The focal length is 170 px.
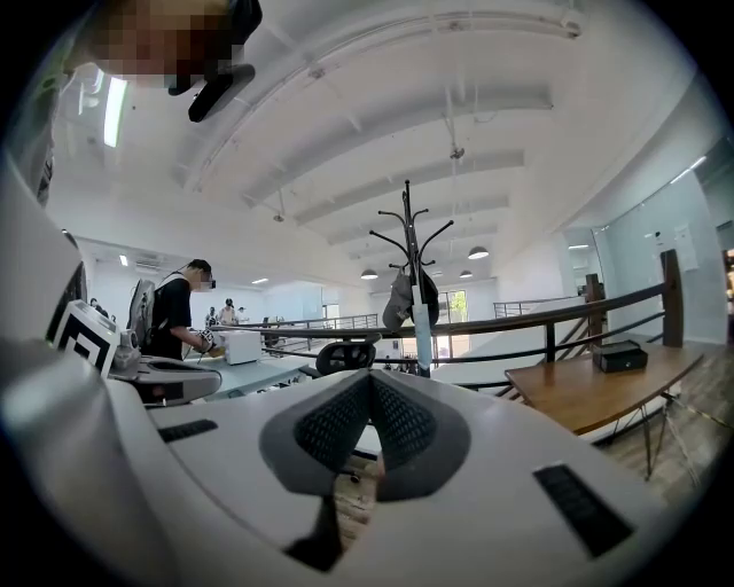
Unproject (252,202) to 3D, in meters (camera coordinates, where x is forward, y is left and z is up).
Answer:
(3.164, 2.576, 1.949)

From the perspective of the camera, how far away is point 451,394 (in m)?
0.07

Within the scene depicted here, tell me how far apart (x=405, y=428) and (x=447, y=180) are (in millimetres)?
4277

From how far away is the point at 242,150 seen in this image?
1.97 metres

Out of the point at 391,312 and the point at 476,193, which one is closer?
the point at 391,312

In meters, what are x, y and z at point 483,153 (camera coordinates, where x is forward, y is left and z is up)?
(2.366, -2.104, 2.552)

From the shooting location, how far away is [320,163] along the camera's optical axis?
2.51 m

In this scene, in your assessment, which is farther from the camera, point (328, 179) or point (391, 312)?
point (328, 179)

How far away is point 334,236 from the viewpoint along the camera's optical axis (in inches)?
216.13

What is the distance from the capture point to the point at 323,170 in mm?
2851

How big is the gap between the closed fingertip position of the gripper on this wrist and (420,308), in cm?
61.6

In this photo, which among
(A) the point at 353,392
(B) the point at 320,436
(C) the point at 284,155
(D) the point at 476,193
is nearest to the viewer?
(B) the point at 320,436

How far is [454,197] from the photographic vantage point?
11.957 ft

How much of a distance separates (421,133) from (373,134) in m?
0.82

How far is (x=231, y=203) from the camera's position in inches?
118.72

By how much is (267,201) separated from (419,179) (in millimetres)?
3334

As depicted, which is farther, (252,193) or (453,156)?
(252,193)

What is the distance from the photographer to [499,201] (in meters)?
3.56

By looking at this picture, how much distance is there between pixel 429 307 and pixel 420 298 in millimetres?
121

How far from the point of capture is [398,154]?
103.62 inches

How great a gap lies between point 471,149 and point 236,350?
437.8cm

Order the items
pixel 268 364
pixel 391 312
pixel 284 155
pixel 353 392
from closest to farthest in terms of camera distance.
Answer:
pixel 353 392 < pixel 391 312 < pixel 268 364 < pixel 284 155

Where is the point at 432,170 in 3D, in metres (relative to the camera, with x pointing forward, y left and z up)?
(3.049, -1.303, 2.487)

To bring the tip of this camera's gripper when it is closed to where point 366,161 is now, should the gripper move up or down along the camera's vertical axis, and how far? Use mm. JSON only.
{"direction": "up", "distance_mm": 2435}

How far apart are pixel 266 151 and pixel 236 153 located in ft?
1.69

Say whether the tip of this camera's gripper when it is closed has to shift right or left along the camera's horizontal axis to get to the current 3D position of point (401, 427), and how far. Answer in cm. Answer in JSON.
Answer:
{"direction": "right", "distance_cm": 2.3}

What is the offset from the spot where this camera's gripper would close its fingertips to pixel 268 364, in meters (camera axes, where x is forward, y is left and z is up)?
(1.192, 0.854, -0.575)
